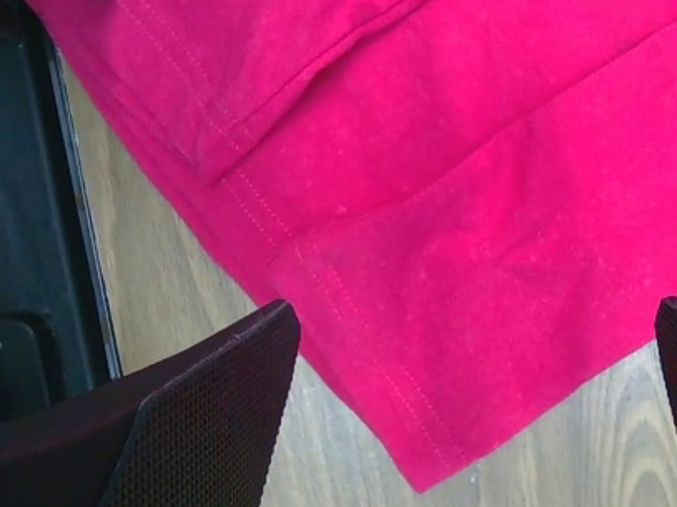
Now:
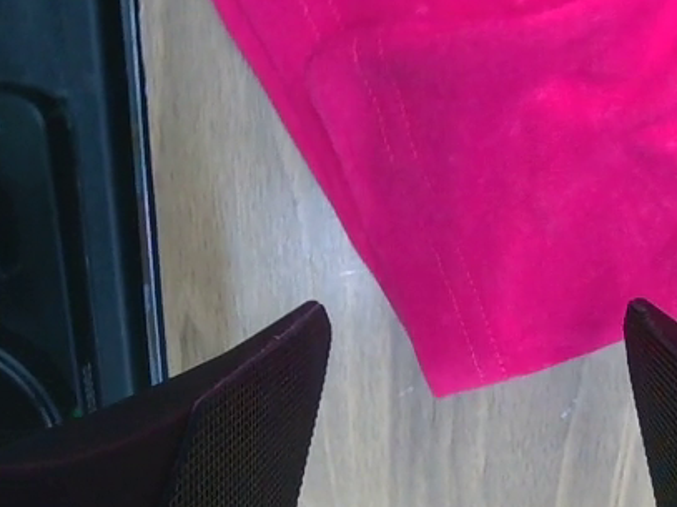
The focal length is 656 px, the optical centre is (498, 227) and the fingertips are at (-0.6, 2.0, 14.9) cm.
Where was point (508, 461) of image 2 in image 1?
out of view
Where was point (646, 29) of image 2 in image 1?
[490, 186]
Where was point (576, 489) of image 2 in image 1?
out of view
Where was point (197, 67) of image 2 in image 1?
[140, 269]
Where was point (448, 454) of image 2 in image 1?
out of view
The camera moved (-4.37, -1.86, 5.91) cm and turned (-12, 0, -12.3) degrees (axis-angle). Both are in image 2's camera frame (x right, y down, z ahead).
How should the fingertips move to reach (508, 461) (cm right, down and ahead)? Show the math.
Same point in image 1: out of view, so can't triangulate
Depth by eye ≈ 20.8 cm
Right of the camera = (x - centre x) · depth / focal length = (508 - 498) · 20.8 / 656 = 0.3 cm
Down from the camera = (y - centre y) · depth / focal length = (461 - 227) · 20.8 / 656 = 7.4 cm
Offset = (right, down, depth) - fingertips = (0.3, 7.4, 20.8) - (-0.6, 2.0, 14.9) = (0.9, 5.4, 5.9) cm
Would closing now pinch that exact spot? no
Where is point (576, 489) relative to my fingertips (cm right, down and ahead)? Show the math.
Same point in image 1: out of view, so can't triangulate
Depth by eye ≈ 21.2 cm
Right of the camera = (x - centre x) · depth / focal length = (576 - 498) · 21.2 / 656 = 2.5 cm
Down from the camera = (y - centre y) · depth / focal length = (489 - 227) · 21.2 / 656 = 8.5 cm
Offset = (right, down, depth) - fingertips = (2.5, 8.5, 21.2) - (-0.6, 2.0, 14.9) = (3.1, 6.5, 6.3) cm
Would closing now pinch that exact spot? no
